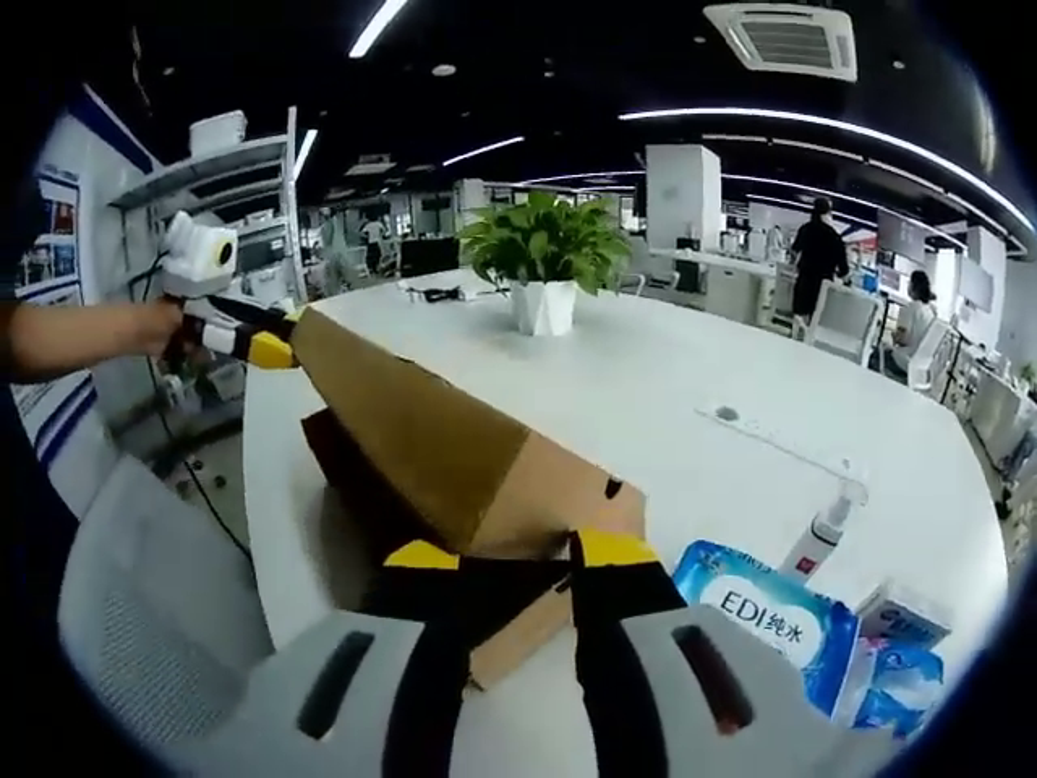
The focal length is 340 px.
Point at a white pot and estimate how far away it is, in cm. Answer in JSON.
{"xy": [541, 307], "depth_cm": 72.4}
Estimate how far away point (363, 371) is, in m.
0.155
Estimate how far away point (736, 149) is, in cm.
375.9
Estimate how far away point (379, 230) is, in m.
5.772
